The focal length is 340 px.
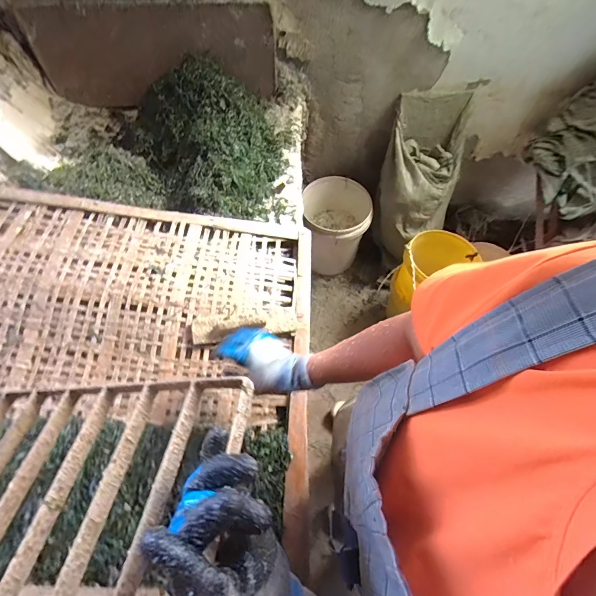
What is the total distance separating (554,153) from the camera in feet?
4.158

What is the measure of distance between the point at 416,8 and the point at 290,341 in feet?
3.315

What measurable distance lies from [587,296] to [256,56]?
1.209 metres

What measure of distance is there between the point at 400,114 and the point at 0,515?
58.33 inches

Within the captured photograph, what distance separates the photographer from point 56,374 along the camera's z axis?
65.6 cm

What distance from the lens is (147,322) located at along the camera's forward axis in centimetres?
70.9

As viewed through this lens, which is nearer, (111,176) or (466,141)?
(111,176)

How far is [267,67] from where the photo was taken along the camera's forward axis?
1.114m

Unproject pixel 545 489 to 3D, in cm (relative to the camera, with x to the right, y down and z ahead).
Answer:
(12.4, 9.5, 16.9)

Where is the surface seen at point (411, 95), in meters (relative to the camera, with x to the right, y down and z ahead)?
(0.420, -0.750, 1.259)

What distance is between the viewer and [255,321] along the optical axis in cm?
70.2

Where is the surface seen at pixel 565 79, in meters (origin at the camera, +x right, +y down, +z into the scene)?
(0.977, -0.798, 1.237)

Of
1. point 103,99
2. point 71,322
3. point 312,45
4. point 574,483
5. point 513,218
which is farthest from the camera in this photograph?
point 513,218

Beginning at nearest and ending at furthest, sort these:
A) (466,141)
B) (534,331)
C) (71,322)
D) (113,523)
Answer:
(534,331) < (113,523) < (71,322) < (466,141)

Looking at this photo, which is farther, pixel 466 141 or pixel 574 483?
pixel 466 141

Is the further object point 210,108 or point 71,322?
point 210,108

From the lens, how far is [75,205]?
80.7 centimetres

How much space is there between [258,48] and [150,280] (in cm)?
82.8

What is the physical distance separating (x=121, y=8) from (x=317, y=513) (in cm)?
169.8

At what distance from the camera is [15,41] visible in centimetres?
105.2

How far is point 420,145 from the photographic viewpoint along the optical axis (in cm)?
136.6

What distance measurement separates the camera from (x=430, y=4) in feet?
3.045

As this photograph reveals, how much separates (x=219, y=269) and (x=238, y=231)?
0.451ft
